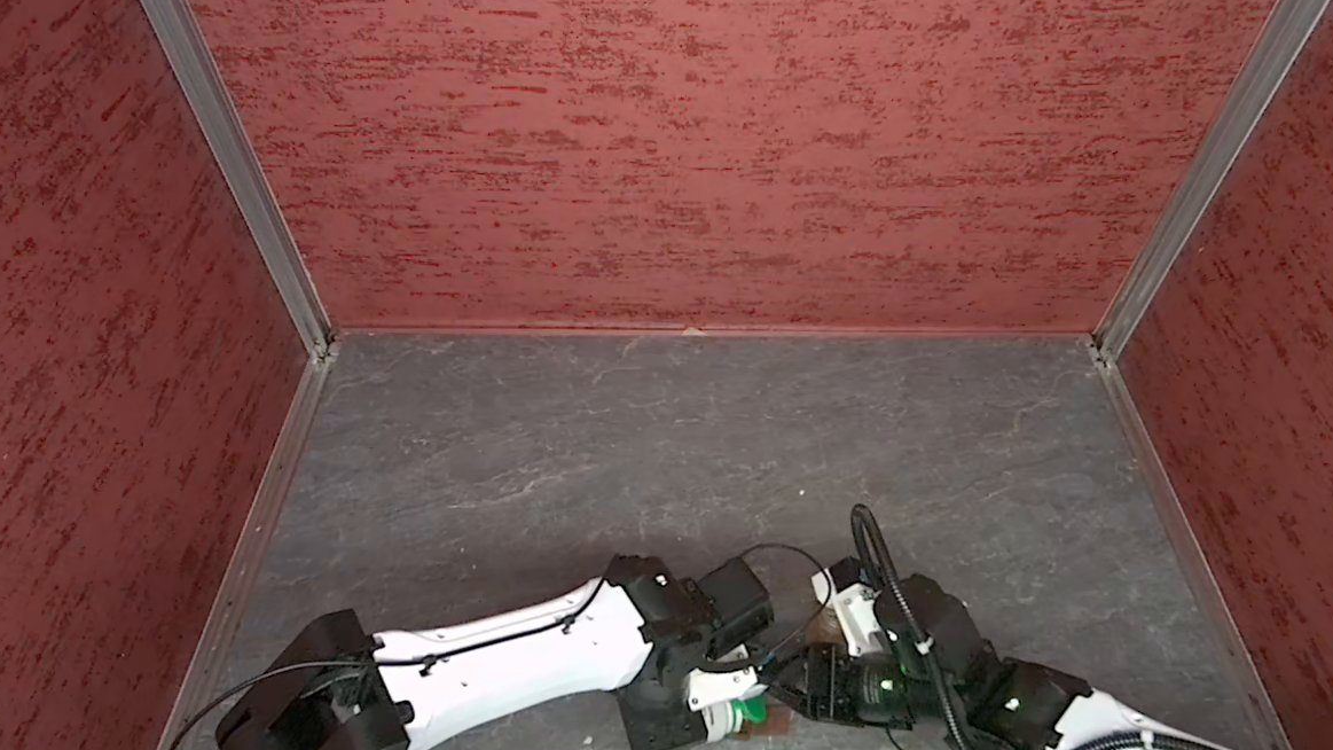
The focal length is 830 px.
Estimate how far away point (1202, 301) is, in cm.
106.5
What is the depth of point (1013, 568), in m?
1.00
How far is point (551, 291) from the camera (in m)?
1.22
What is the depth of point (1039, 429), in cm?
113.1
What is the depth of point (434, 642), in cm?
48.6
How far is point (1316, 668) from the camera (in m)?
0.88
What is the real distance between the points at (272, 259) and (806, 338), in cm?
76.9
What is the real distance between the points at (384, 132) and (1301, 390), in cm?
108.5
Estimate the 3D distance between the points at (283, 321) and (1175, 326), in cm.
125.3
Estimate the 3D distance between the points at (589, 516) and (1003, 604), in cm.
50.7
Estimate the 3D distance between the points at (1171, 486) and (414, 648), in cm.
105.3
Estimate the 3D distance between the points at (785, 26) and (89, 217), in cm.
72.7
